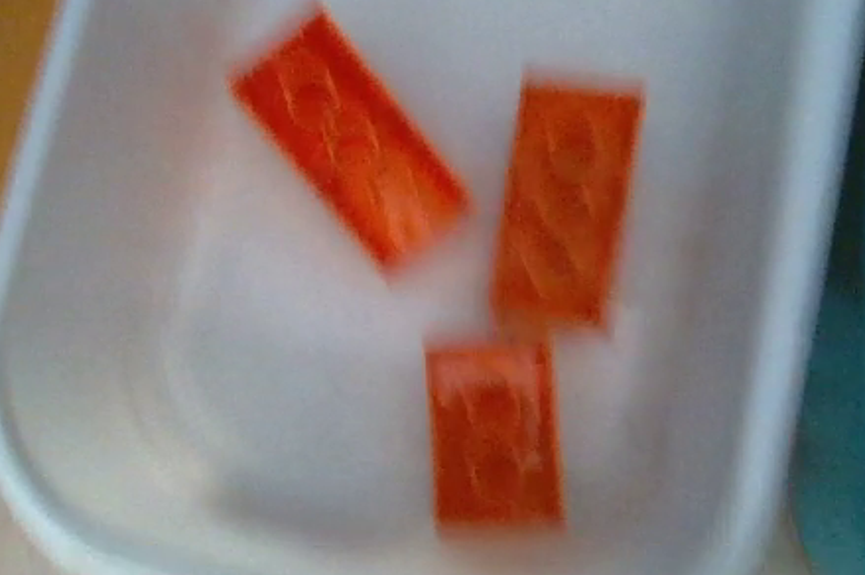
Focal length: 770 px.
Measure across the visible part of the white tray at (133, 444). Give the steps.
True span ≈ 16.5 cm
Opposite edges: (23, 148), (817, 298)
Span in pixels = √((817 − 23)² + (298 − 148)²) = 808 px
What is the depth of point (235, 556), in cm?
16.9
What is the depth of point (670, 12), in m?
0.21
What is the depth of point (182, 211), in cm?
21.7
